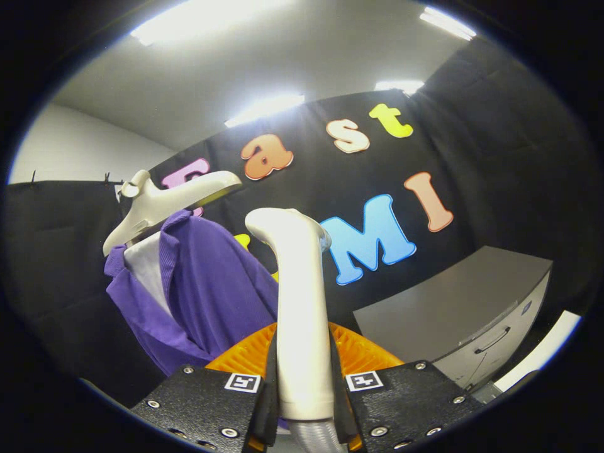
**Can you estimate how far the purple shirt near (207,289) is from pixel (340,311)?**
0.636 meters

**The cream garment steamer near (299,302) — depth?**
0.114 meters

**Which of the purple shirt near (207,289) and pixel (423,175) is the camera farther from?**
pixel (423,175)

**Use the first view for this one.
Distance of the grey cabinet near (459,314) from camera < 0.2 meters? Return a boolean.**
false

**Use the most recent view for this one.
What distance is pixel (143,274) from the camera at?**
0.293 meters

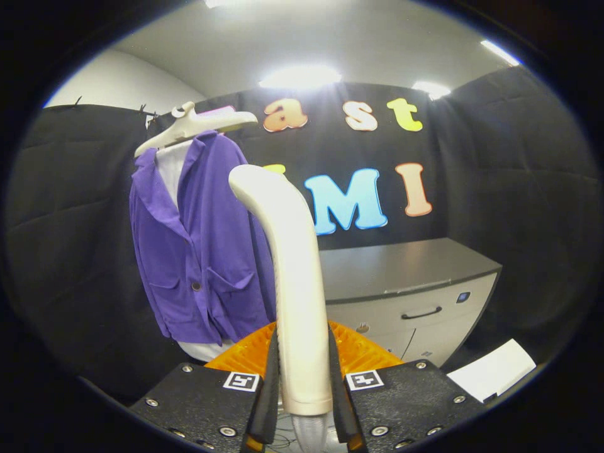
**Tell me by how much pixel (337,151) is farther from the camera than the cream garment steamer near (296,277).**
0.800 meters

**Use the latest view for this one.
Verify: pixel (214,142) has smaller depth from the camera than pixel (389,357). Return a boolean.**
false

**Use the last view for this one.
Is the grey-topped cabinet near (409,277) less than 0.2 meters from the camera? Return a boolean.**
false

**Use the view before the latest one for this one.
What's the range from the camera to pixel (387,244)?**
0.776 meters

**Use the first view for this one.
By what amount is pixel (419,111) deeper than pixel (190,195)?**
0.491 meters

